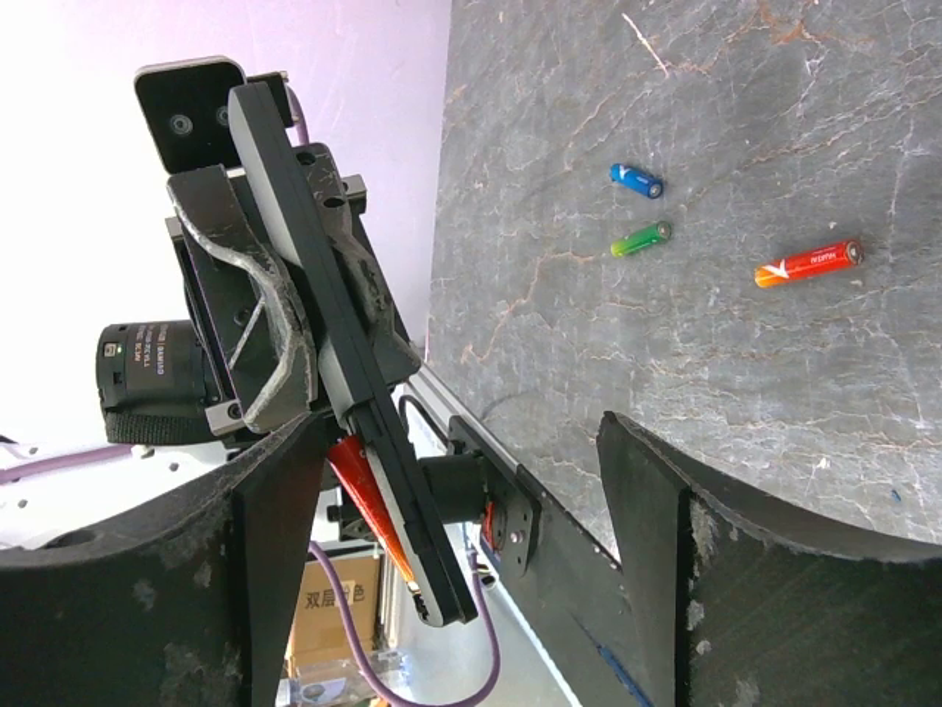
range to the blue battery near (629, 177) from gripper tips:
0.240 meters
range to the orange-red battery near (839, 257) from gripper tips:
0.168 meters
